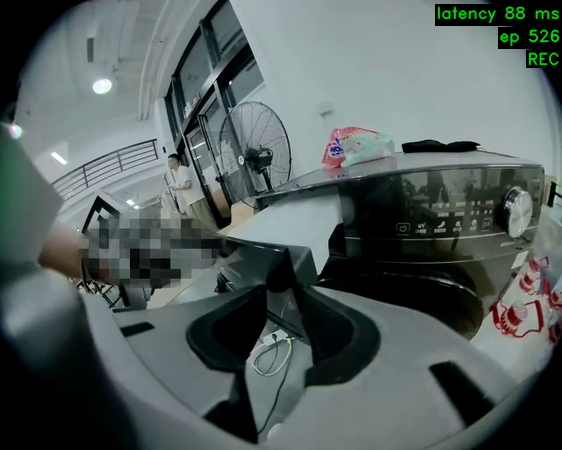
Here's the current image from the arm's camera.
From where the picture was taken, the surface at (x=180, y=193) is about 264.7cm away.
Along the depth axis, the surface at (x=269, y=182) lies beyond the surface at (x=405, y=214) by 89.4cm.
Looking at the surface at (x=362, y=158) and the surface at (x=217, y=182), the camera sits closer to the surface at (x=362, y=158).
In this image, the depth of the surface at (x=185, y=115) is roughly 199.1cm.
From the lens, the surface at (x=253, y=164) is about 91.8cm away.
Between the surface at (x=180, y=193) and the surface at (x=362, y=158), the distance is 356.2cm.
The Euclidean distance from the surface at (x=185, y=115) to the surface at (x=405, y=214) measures 368.3cm.
